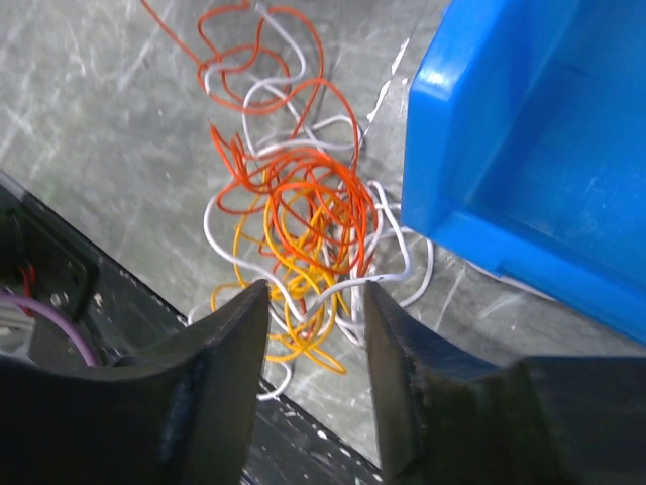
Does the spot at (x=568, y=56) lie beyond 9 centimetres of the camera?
Yep
